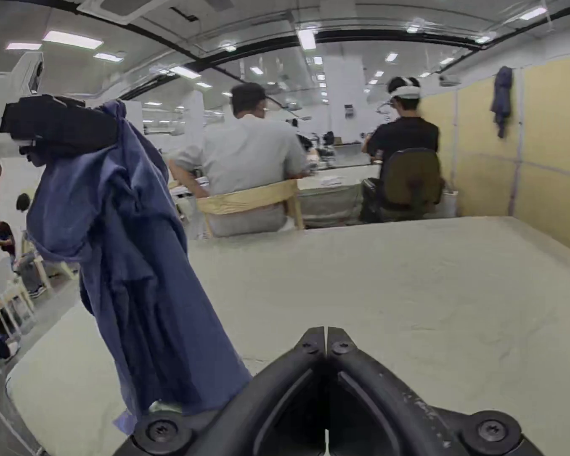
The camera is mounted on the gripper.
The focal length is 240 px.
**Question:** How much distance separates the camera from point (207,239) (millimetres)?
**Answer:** Approximately 1222 mm.

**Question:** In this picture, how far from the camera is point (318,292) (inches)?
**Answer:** Approximately 25.3 in.

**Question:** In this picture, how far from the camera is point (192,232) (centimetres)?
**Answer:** Approximately 310.2 cm.

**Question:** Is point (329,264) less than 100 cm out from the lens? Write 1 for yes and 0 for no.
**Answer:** 1

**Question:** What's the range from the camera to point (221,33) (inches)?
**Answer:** Approximately 200.9 in.

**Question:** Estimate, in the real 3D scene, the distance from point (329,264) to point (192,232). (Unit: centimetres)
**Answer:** Approximately 271.6 cm.

